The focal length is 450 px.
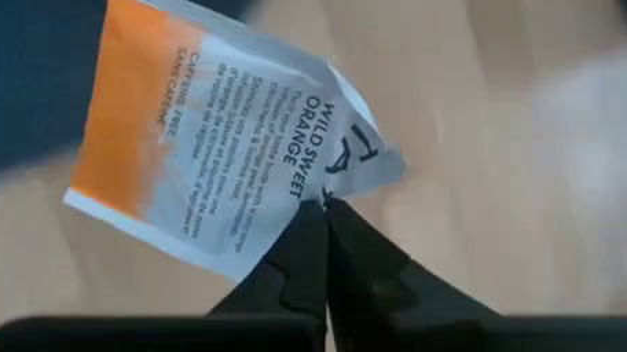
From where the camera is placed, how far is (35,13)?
0.540ft

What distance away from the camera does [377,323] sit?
0.226ft

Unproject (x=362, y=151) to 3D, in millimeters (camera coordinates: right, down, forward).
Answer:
(11, -6, 103)

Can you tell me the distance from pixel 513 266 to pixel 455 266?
0.045 m

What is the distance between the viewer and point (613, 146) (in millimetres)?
320

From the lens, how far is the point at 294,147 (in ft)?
0.331

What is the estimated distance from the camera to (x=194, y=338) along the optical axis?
0.113ft

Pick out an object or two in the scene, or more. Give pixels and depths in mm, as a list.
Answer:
- orange-and-white tea sachet (215, 128): 102 mm

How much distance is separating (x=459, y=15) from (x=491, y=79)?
0.043 meters

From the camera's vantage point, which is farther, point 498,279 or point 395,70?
point 498,279

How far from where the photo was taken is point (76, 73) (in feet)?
0.563

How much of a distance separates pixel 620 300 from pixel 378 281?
33.1 cm

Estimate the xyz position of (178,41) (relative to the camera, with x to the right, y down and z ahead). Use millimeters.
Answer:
(-31, -31, 99)

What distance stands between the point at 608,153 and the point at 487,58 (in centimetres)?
12.4

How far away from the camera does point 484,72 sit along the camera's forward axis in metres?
0.268

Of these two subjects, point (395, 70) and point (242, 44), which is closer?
point (242, 44)

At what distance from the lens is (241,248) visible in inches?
4.23

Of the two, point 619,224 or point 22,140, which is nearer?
point 22,140
